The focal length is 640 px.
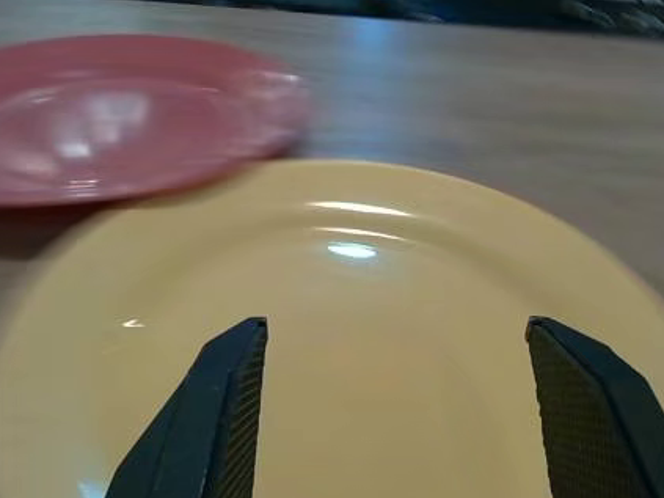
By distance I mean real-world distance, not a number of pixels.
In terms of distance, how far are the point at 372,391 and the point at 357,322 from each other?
3.0 cm

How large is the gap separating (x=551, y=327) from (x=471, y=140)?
0.277 meters

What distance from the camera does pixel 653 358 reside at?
0.210 metres

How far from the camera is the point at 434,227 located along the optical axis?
27.0cm

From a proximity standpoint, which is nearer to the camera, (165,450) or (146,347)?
(165,450)

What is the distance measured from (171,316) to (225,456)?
0.478 feet

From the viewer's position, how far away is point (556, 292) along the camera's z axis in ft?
0.784

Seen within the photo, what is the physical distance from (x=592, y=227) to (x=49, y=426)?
9.21 inches

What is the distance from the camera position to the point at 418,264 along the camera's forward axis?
0.248 metres

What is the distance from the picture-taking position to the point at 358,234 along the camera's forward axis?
0.860 ft

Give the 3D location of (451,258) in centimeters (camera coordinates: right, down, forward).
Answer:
(4.6, 0.4, 25.3)

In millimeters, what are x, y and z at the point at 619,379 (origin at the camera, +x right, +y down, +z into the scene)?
(37, 17, 85)

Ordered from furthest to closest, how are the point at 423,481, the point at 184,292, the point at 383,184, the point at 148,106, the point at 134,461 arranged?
the point at 148,106, the point at 383,184, the point at 184,292, the point at 423,481, the point at 134,461

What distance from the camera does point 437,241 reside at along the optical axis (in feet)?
0.861

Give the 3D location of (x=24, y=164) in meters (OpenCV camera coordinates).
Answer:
(-0.137, -0.038, 0.289)

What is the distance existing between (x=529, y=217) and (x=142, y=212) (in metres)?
0.158

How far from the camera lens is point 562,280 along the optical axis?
0.799 ft

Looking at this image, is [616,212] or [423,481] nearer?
[423,481]

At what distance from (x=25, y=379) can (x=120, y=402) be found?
27 mm

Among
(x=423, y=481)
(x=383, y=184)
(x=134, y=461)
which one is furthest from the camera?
(x=383, y=184)

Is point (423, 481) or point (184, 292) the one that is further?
point (184, 292)

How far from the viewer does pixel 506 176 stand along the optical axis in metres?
0.328

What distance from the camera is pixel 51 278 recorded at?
21.6 cm
